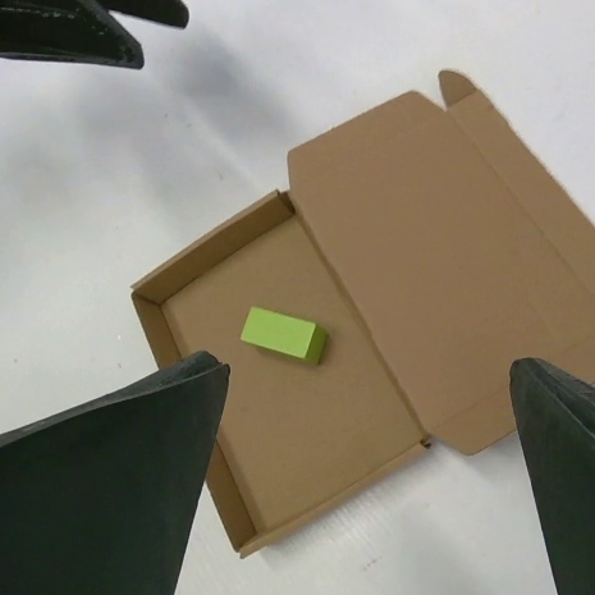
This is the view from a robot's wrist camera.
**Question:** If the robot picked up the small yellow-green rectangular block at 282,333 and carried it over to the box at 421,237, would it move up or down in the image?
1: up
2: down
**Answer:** 1

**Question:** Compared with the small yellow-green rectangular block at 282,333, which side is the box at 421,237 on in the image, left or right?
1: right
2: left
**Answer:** 1

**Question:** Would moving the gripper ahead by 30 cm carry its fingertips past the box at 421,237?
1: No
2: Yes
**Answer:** 2

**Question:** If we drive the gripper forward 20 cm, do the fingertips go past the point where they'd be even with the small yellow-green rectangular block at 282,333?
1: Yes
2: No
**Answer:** 1

